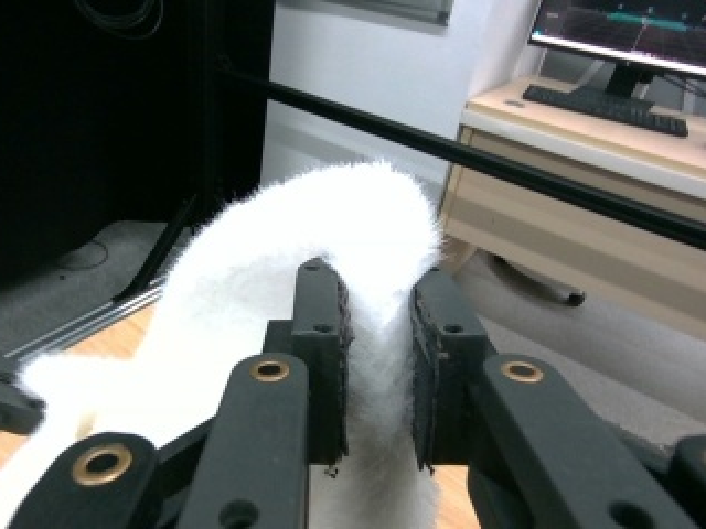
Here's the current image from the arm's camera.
Of the point at x=475, y=263 and the point at x=281, y=133, which lies nearer to the camera?
=> point at x=281, y=133
please estimate depth for the point at x=594, y=223
Measure in m.
=> 1.28
Say the depth of the point at x=565, y=307. Measure in m.
=> 1.84
